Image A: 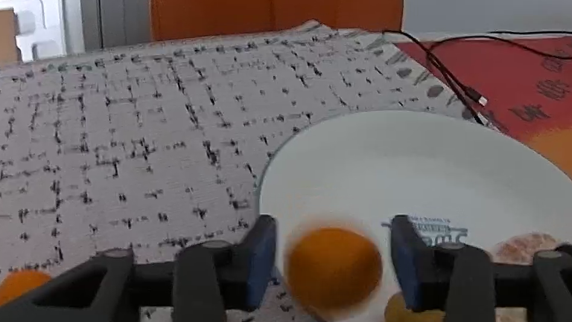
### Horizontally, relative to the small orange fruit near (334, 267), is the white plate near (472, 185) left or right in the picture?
Right

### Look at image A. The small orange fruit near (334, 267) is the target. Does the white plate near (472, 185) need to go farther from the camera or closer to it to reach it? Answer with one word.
Closer

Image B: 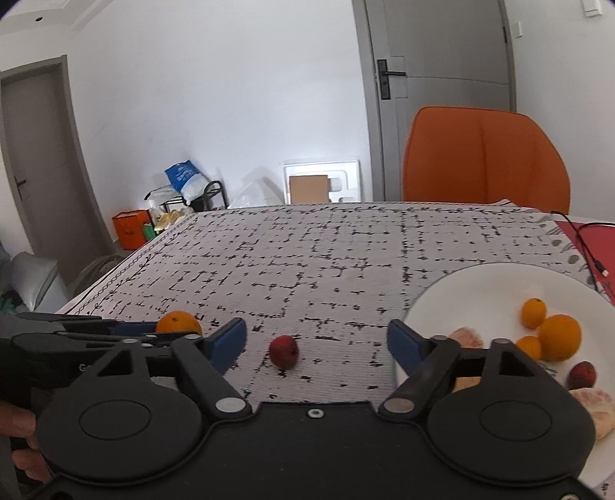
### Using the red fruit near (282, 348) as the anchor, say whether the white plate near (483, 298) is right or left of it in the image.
Right

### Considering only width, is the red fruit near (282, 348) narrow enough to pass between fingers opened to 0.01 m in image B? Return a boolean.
False

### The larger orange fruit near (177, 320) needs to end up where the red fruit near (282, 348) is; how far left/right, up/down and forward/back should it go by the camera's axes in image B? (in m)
0.086 m right, then 0.017 m down, then 0.003 m back

